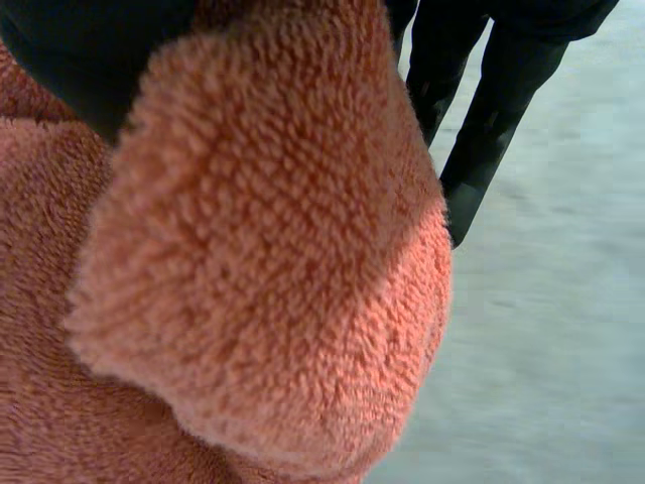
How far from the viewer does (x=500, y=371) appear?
0.50 meters

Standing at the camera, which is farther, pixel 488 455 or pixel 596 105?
pixel 596 105

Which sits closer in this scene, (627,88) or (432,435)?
(432,435)

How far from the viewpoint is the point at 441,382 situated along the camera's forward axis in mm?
497

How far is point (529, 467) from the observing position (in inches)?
18.74

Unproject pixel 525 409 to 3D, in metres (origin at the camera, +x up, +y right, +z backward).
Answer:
(-0.213, 0.257, -0.489)

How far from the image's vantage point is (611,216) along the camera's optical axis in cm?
53.7

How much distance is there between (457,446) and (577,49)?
1.932 feet

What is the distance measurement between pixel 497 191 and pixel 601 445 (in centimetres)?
33.9

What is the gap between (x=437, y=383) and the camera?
497 millimetres

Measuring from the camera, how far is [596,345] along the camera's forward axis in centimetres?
50.3

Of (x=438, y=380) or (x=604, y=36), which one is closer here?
(x=438, y=380)

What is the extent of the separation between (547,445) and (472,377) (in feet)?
0.39

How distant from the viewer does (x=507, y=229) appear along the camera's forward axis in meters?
0.54

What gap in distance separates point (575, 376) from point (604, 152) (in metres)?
0.31

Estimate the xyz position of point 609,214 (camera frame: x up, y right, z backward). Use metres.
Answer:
(0.033, 0.396, -0.537)

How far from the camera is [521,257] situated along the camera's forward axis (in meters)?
0.53

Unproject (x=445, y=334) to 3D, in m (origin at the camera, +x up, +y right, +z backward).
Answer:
(-0.123, 0.163, -0.509)

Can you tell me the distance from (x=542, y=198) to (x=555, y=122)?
0.12 metres

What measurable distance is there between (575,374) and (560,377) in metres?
0.02

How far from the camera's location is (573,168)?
55.1cm
